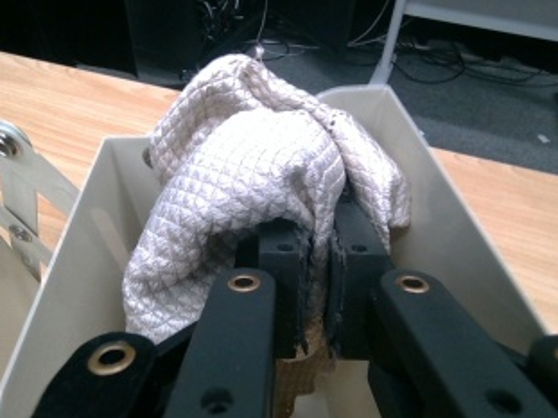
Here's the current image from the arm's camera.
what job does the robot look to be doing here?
It seems to be picking a piece of fabric out of a bin or placing it in.
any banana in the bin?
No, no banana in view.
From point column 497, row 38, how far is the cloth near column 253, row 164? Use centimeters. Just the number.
200.7
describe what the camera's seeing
A black two-jaw gripper is holding a pale quilted cloth in a whitish bin, with a wood-look surface around it and cables on the floor behind.
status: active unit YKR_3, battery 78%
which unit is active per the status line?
The active unit is YKR_3.
